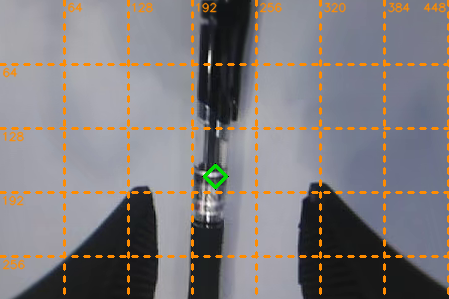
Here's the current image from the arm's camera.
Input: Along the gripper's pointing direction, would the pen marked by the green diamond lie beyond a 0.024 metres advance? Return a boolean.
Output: True
